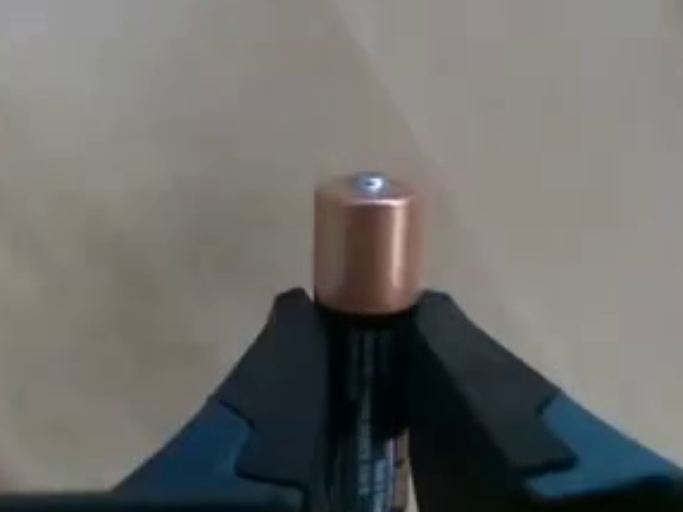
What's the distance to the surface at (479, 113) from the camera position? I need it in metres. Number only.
0.125
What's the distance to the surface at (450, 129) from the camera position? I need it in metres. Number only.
0.125
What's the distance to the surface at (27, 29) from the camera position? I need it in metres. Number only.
0.115
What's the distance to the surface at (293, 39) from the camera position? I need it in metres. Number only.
0.119
